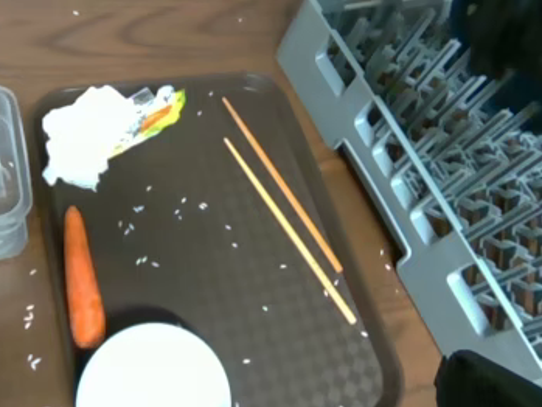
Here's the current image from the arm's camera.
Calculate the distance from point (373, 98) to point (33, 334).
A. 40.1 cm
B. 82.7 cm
A

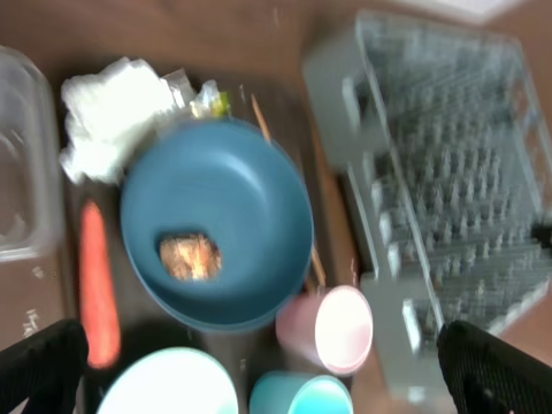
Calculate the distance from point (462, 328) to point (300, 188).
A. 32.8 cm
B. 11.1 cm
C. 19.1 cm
A

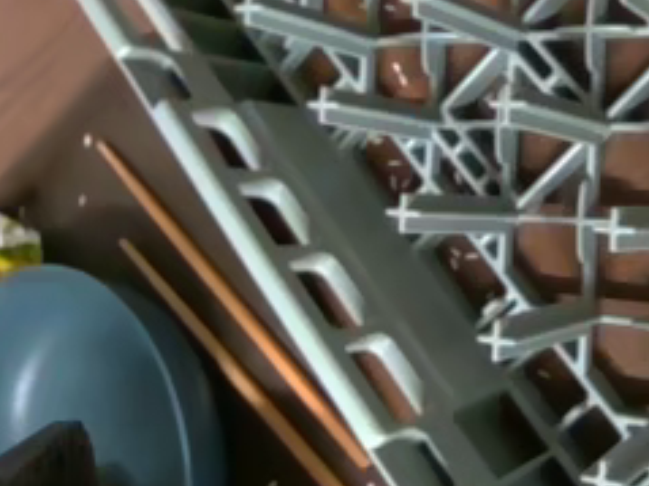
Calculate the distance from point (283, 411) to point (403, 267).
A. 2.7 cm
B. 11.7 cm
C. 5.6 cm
B

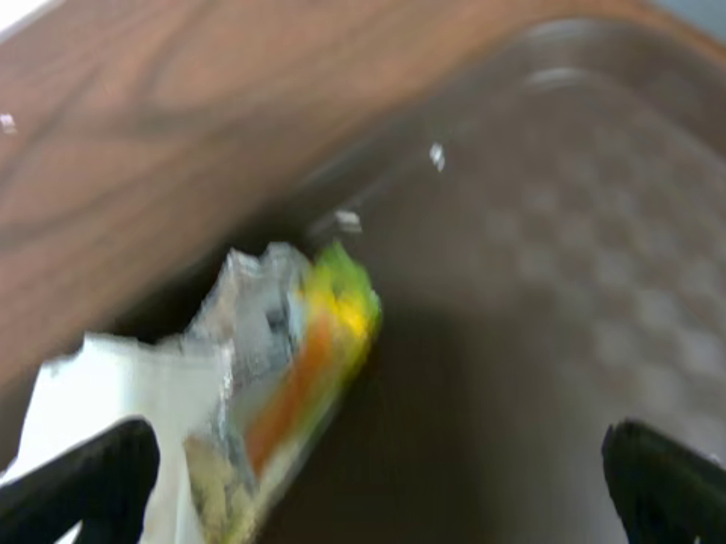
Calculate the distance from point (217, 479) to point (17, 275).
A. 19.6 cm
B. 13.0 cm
B

